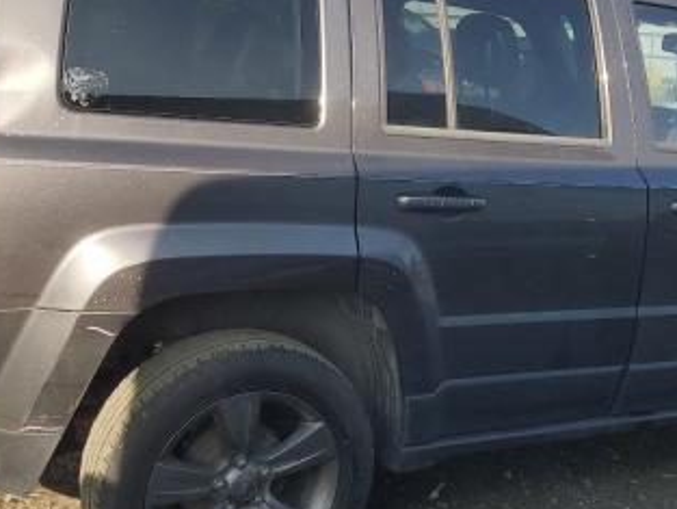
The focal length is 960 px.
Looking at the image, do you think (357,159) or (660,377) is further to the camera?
(660,377)

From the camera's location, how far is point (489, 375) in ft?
9.80

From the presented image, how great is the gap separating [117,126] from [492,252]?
112cm

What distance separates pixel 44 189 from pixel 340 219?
30.1 inches

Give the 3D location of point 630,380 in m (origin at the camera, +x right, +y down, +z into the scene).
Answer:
(1.00, 0.43, 3.23)

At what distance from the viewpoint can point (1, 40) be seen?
2387mm

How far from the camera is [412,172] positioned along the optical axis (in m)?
2.74

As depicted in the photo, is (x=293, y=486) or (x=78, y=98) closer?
(x=78, y=98)

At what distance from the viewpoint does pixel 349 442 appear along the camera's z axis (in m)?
2.80

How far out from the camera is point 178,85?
255cm

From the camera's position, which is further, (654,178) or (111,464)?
(654,178)

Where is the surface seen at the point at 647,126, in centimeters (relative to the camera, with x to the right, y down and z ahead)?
(104, -43, 316)

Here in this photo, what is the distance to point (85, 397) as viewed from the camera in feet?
9.09

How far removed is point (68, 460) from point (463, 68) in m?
1.98

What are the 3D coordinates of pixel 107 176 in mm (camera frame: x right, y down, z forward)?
(-557, -189, 2398)

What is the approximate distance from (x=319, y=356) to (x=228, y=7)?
0.98 m

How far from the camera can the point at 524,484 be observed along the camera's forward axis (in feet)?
12.0

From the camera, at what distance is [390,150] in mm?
2737

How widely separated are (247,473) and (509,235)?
3.36 feet

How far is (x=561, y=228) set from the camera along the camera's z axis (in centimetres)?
294

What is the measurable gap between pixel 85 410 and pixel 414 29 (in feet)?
4.91
